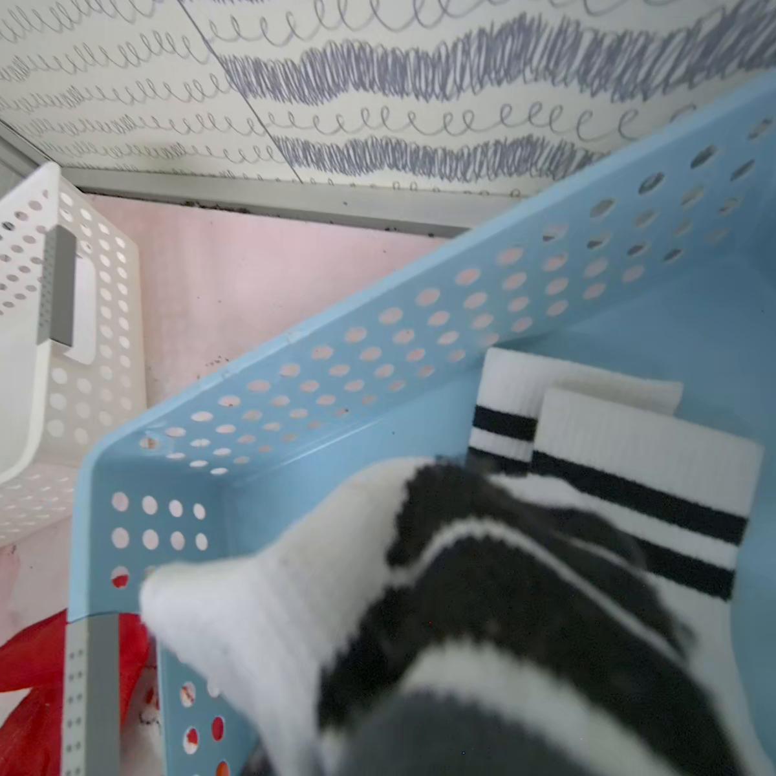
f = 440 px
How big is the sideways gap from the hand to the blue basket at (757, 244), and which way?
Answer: right: 0.160 m
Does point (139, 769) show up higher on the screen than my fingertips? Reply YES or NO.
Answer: NO
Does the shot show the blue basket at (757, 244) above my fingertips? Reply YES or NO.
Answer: YES
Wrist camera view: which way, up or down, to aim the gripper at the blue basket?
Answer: up
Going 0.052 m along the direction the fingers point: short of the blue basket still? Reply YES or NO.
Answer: YES
